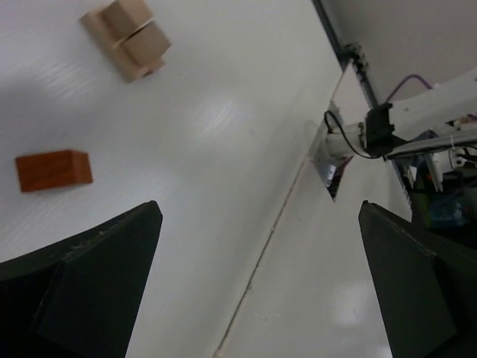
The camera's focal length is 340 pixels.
Given the gripper's current pointing direction, how far ahead of the fingertips is the small orange bar? Measure in millimeters. Reply in plain English.

Depth-wise, along the approach, the small orange bar lies in front of the fingers by 96 mm.

Tell me the sideways offset of the small orange bar relative to the end effector. Measure in millimeters. Reply in plain English.

Measured sideways from the fingers, the position of the small orange bar is 173 mm to the left.

